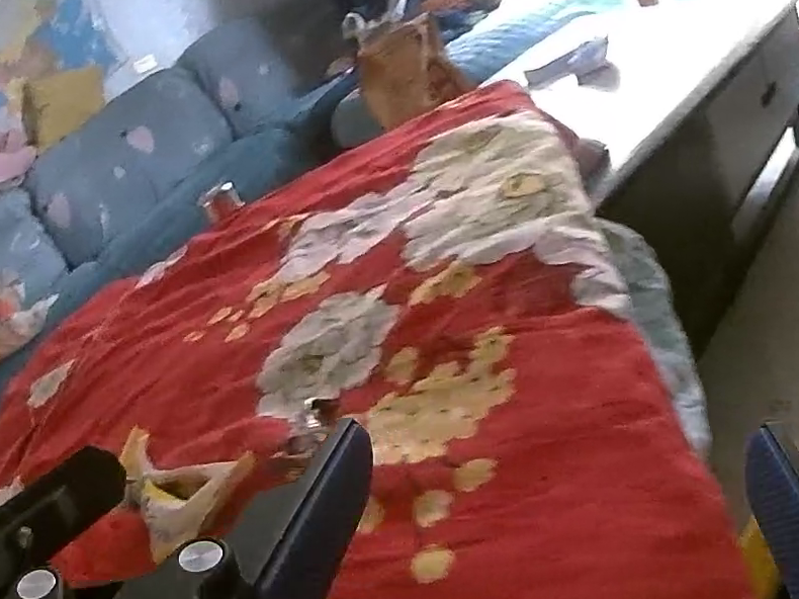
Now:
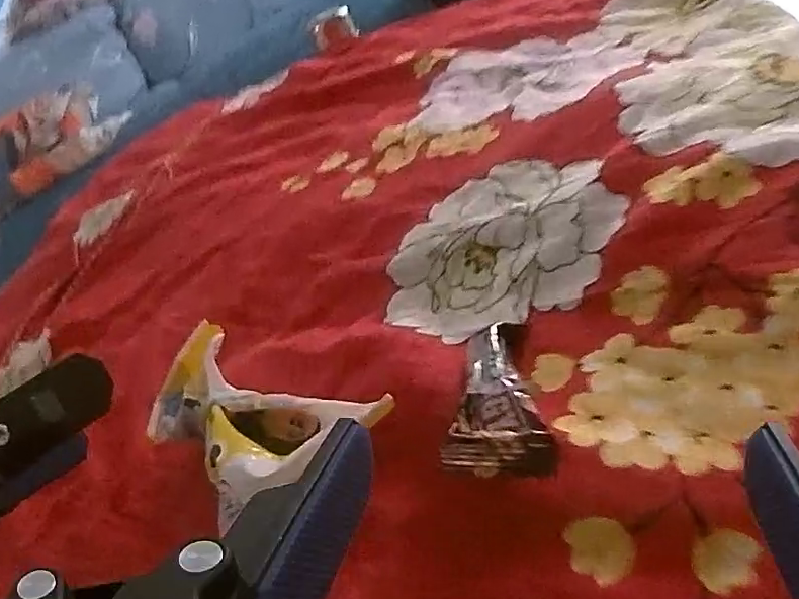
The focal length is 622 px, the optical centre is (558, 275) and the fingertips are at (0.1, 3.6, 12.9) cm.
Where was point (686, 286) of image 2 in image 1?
[427, 355]
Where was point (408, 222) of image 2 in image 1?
[268, 349]
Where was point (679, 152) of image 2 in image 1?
[433, 266]
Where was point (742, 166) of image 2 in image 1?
[468, 267]
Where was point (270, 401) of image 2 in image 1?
[180, 471]
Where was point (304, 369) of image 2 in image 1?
[204, 455]
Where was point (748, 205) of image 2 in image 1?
[471, 293]
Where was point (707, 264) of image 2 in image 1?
[439, 337]
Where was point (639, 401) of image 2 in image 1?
[394, 429]
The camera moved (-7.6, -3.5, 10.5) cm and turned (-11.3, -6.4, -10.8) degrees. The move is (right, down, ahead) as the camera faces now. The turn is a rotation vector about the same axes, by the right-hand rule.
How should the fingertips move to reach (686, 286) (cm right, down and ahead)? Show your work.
Match in image 1: (427, 355)
Lens distortion: small
With the camera's turn undone = (427, 355) rotated by (11.3, 6.4, 10.8) degrees = (497, 213)
Shift in x = 497 - 686 = -189 px
Pixels from centre = 497 - 558 = -61 px
Depth = (focal length * move right - pixels from centre * move ahead) / shift = (622 * (-7.6) - (-61) * 10.5) / (-189) = (-4727.2 - (-640.5)) / (-189) = -4086.7 / (-189) = 21.6 cm
Right of the camera = (x - centre x) * depth / focal length = (686 - 558) * 21.6 / 622 = 4.4 cm
Down from the camera = (y - centre y) * depth / focal length = (286 - 275) * 21.6 / 622 = 0.4 cm
From the fingertips = (right, down, depth) - fingertips = (4.4, 0.4, 21.6) - (0.1, 3.6, 12.9) = (4.3, -3.2, 8.7) cm
If I closed now, would that point be between the fingertips? no
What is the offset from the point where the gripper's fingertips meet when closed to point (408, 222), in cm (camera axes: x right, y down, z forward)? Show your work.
Match in image 1: (268, 349)
Lens distortion: too large to triangulate
Estimated depth: about 30.1 cm
Right of the camera: about -7.5 cm
Down from the camera: about -2.6 cm
From the fingertips = (right, down, depth) - fingertips = (-7.5, -2.6, 30.1) - (0.1, 3.6, 12.9) = (-7.6, -6.2, 17.2) cm
If I closed now, would that point be between the fingertips? no
